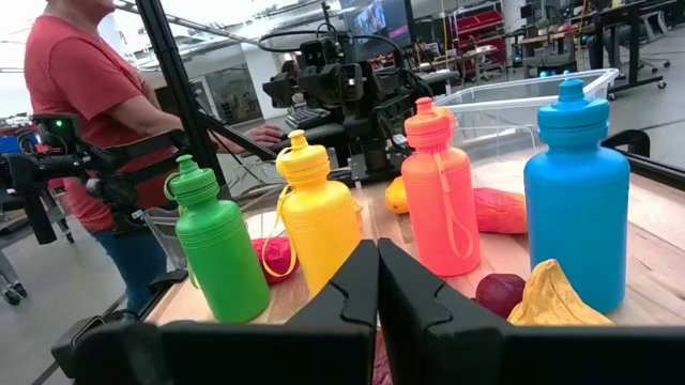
Seen from the camera, pixel (x=542, y=366) lies at a depth of 0.036 m.
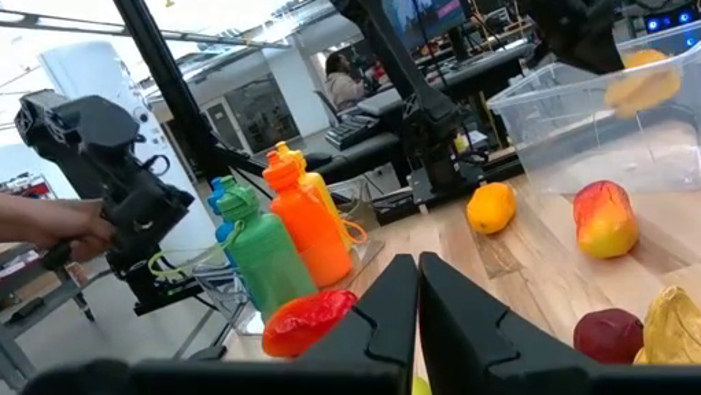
Seen from the camera, pixel (x=306, y=34) lies at a depth of 5.671 m.
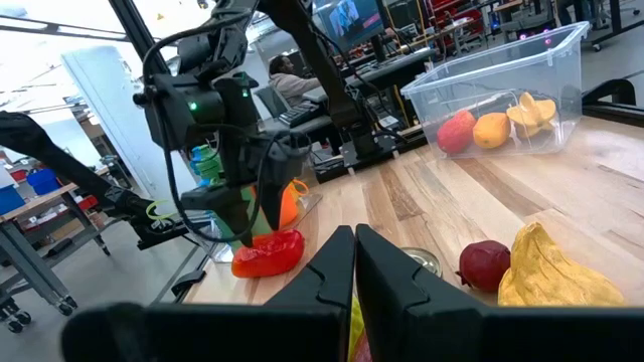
Seen from the camera, pixel (x=525, y=151) lies at a depth of 0.505 m.
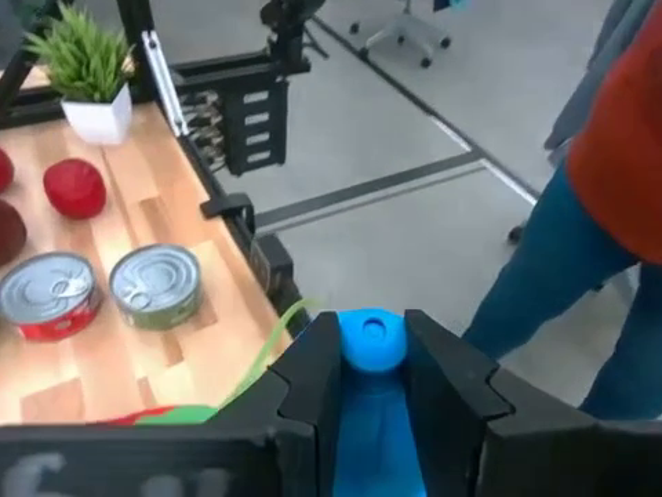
Seen from the camera, pixel (x=366, y=94) lies at a depth of 2.561 m.
